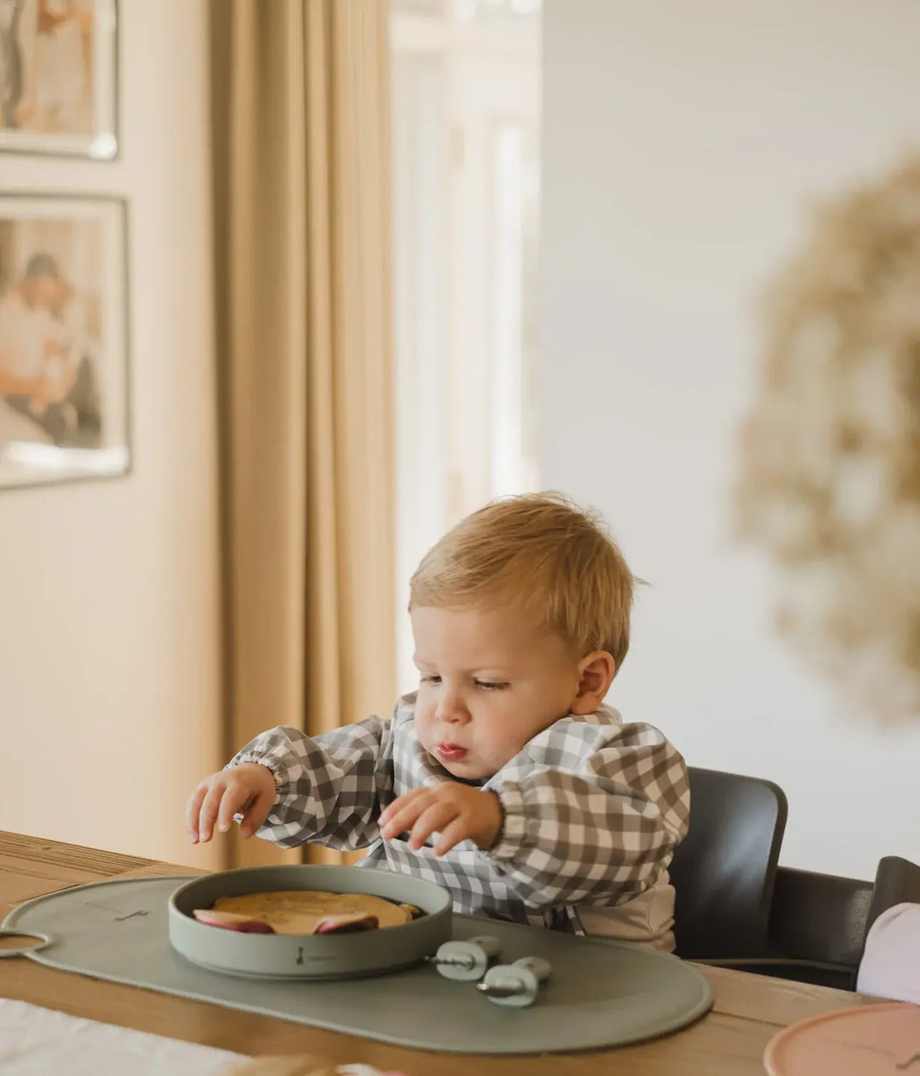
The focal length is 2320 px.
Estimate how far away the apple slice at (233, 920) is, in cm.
149.2
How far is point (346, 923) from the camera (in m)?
1.471
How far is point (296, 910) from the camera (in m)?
1.551
